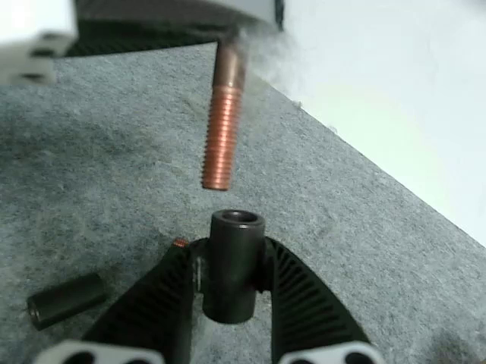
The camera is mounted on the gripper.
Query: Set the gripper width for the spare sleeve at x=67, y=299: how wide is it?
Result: 19 mm.
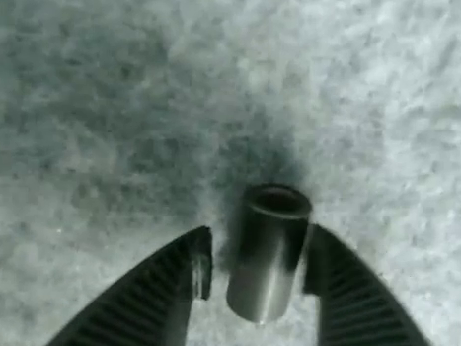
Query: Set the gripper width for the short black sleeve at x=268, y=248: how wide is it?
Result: 16 mm.
